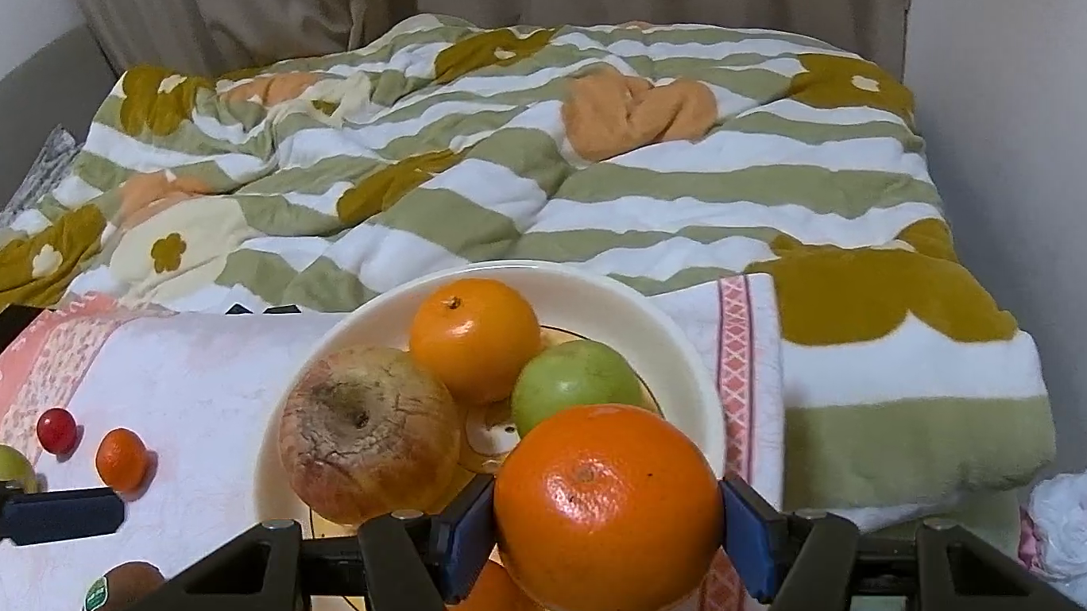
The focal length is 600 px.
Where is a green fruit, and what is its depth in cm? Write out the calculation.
Pixel: (566, 375)
Edge pixels: (511, 396), (631, 369)
Size in pixels = √((631 - 511)² + (396 - 369)²) = 123 px
Real size ≈ 4.8 cm
Depth = focal length × real size / size in pixels = 600 × 4.8 / 123 = 23.4 cm
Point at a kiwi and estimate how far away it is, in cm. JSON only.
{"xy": [134, 579], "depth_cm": 19.0}
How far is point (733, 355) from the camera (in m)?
0.283
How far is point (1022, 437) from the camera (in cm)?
33.9
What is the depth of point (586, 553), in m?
0.112
